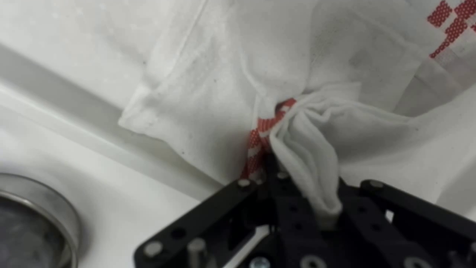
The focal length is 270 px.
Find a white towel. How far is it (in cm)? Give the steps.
Position in the image: (247, 54)
Opposite edges: (169, 21), (406, 134)
Apparent size = √((406 − 169)² + (134 − 21)²) = 263 px
Actual size ≈ 15.8 cm
Depth = focal length × actual size / apparent size = 270 × 15.8 / 263 = 16.2 cm
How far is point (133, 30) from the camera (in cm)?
14.8
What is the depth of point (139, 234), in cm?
20.3
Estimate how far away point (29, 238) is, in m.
0.153
